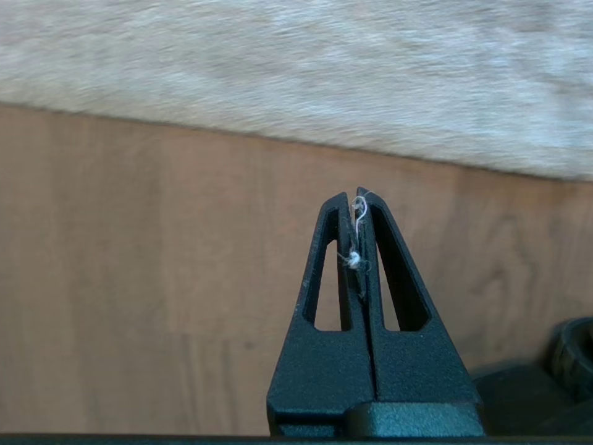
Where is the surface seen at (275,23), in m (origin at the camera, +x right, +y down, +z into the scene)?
(-0.020, -0.189, 0.385)

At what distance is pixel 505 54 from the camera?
37.5 cm

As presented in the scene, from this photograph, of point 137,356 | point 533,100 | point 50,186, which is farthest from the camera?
point 137,356

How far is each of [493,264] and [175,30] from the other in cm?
43.4

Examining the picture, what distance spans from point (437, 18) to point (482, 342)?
1.297 ft

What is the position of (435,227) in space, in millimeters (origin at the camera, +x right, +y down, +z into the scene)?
(162, 6, 459)

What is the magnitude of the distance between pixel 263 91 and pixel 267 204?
126 millimetres

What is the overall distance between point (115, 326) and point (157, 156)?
25.9 cm

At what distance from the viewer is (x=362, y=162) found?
0.438m

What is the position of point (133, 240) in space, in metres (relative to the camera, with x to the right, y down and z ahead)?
(-0.202, 0.022, 0.504)

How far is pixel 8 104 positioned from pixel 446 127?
467 mm

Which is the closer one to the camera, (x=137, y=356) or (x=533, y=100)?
(x=533, y=100)

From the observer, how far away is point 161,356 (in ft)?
1.880

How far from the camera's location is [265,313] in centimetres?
52.6

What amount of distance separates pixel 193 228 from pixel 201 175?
0.069 m

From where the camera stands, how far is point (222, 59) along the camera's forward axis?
0.402m

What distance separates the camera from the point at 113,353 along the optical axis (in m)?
0.580

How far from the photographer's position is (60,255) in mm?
525

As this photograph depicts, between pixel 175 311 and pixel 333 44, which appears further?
pixel 175 311

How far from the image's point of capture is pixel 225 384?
0.580 metres

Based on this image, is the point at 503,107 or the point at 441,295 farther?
the point at 441,295

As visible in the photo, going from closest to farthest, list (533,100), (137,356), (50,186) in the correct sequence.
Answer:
(533,100) → (50,186) → (137,356)

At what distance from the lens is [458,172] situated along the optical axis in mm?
432
